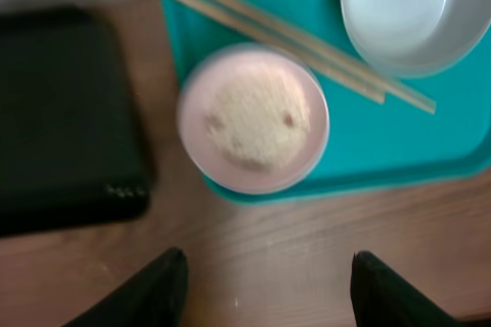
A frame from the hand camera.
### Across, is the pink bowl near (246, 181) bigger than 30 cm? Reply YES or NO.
NO

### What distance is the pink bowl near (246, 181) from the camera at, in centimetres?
I'd estimate 30.1 cm.

